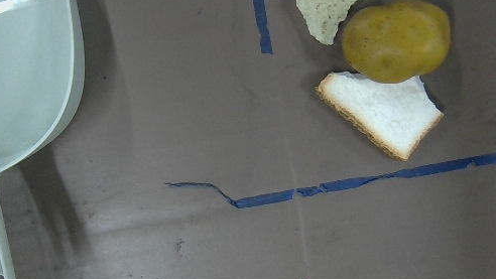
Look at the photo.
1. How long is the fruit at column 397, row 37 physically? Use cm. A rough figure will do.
My estimate is 9 cm.
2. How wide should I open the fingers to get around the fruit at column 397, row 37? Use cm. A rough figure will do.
Probably around 6 cm.
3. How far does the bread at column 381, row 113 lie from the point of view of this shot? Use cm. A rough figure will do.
Around 43 cm.
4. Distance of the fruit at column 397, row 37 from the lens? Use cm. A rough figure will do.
38 cm from the camera.
